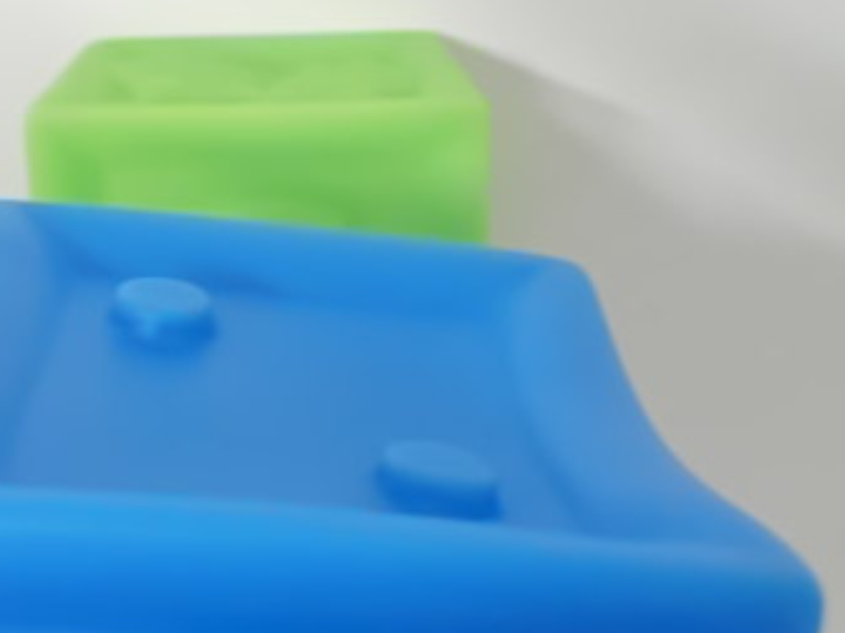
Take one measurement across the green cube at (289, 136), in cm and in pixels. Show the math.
Real span: about 4.9 cm
Opposite edges: (29, 136), (488, 136)
Span in pixels = 488 - 29 = 459 px
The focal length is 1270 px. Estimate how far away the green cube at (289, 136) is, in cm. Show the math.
Depth = focal length * real span / span in pixels = 1270 * 4.9 / 459 = 13.6 cm
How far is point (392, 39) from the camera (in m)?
0.184
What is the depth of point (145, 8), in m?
0.188
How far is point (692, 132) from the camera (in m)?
0.193
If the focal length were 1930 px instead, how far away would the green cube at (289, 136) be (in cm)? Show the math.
Depth = focal length * real span / span in pixels = 1930 * 4.9 / 459 = 20.6 cm
